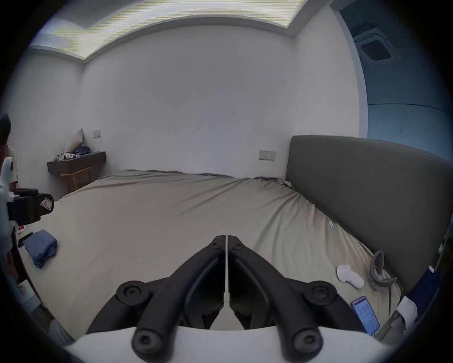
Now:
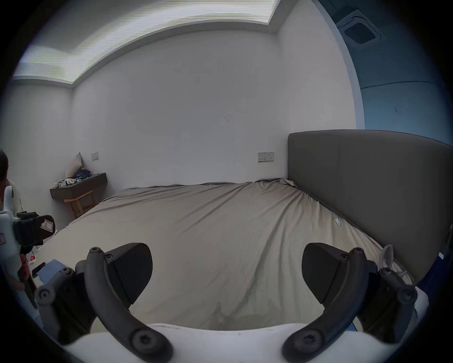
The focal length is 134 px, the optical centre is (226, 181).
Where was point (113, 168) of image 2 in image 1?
[113, 148]
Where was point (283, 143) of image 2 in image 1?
[285, 144]
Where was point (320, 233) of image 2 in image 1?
[313, 233]
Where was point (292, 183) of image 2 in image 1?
[290, 185]
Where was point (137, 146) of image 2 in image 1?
[141, 129]
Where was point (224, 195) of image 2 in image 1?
[222, 186]
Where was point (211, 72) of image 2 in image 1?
[224, 66]
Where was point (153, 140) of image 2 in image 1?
[158, 125]
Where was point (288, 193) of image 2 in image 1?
[285, 192]
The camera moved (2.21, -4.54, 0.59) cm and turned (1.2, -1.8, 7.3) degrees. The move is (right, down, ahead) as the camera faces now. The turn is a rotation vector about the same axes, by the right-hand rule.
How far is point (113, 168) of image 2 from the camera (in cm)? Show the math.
Match in image 1: (113, 148)
Lens distortion: too large to triangulate
Estimated depth: about 131.0 cm
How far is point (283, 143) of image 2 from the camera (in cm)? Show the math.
Match in image 1: (285, 144)
Lens distortion: too large to triangulate
Estimated depth: about 130.9 cm
